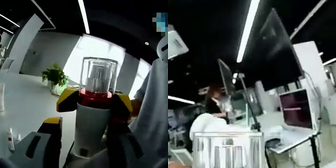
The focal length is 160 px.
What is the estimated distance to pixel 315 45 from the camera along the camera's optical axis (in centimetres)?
505.0

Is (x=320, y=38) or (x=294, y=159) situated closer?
(x=294, y=159)

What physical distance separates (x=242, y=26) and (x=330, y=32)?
3.06 metres

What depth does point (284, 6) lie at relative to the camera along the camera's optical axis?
3.05 m

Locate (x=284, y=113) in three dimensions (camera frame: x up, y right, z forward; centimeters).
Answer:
(-20.2, 22.7, 110.1)

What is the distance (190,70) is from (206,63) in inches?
21.17

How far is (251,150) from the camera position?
79 millimetres

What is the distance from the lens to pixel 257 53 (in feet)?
3.90

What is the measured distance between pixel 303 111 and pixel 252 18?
2.29m

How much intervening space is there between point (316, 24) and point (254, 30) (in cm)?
183.0

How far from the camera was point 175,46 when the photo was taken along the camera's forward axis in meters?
2.60

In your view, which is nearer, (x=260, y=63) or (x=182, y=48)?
(x=260, y=63)

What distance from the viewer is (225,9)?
8.548 ft

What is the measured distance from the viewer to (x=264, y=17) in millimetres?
3299

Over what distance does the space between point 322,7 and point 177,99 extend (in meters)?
5.31

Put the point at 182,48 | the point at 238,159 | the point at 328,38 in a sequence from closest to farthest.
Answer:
the point at 238,159 → the point at 182,48 → the point at 328,38

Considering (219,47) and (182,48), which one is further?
(219,47)

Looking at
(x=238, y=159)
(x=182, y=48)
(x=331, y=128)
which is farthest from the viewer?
(x=331, y=128)

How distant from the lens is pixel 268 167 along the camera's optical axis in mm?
1663

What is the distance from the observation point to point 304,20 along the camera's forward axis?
367.2 centimetres

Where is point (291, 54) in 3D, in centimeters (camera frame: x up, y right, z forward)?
(13.6, 17.9, 70.5)

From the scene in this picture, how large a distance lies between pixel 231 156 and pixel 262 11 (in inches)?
132.64

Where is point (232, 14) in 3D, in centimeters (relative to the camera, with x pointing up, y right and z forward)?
(130.7, -31.0, 280.7)
